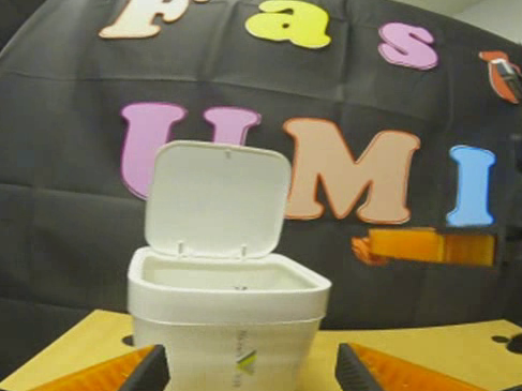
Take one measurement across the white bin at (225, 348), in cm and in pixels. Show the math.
Physical span ≈ 20.4 cm
Edge pixels: (127, 284), (330, 289)
Span in pixels = sqrt((330 - 127)^2 + (289 - 284)^2) = 203 px
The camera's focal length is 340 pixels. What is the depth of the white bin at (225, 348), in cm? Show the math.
Distance from the camera = focal length * physical span / span in pixels = 340 * 20.4 / 203 = 34.2 cm
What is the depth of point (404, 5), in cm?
80.0
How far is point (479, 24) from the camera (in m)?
1.335
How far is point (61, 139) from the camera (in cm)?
71.7
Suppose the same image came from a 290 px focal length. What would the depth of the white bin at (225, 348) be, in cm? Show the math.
Distance from the camera = focal length * physical span / span in pixels = 290 * 20.4 / 203 = 29.1 cm
